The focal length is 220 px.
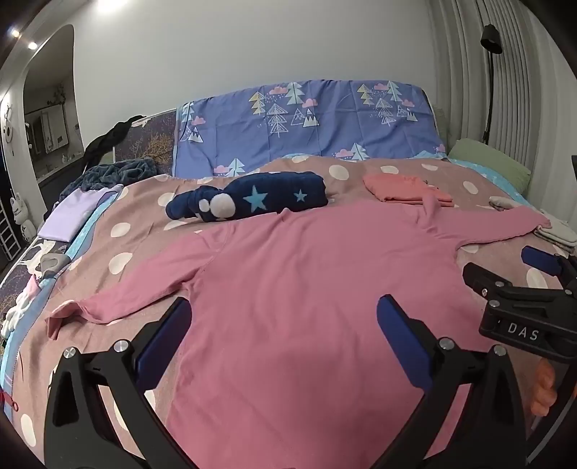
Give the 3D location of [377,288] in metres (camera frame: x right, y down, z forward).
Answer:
(0.117, 0.069, 0.263)

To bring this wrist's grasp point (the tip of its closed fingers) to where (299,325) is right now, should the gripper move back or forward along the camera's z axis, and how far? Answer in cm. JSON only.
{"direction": "forward", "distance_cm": 10.2}

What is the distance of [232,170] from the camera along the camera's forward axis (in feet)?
3.264

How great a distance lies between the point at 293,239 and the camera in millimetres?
367

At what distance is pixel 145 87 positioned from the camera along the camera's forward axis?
0.974 m

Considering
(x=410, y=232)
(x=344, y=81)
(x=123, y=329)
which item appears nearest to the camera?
(x=123, y=329)

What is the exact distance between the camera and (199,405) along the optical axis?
15.7 centimetres

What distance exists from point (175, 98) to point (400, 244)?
1.383 meters

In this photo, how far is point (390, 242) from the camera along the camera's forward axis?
13.10 inches

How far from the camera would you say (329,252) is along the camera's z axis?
0.333 metres

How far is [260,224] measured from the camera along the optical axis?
0.424m

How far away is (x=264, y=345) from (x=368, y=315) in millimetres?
120

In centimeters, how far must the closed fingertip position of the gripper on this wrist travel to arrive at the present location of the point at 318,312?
13.4

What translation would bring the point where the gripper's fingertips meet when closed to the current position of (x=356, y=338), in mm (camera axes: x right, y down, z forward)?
(75, 75, 78)

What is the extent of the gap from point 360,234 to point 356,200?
150 mm

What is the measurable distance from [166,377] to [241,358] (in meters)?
0.093

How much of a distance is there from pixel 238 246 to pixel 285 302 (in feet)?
0.468

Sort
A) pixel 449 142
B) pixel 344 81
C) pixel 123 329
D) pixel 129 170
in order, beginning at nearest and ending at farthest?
pixel 123 329 < pixel 129 170 < pixel 344 81 < pixel 449 142

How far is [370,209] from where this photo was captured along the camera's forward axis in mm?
425

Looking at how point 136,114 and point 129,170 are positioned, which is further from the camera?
point 136,114

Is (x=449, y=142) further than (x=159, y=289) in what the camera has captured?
Yes

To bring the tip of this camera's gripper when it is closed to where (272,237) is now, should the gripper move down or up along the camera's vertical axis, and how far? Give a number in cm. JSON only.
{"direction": "up", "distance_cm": 3.0}

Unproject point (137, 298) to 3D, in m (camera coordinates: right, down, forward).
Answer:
(-0.237, 0.103, 0.289)

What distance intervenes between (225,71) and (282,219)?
1125 millimetres

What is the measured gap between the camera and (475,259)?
260mm

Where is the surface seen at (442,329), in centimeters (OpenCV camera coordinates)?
(18.1, 10.9, 19.2)
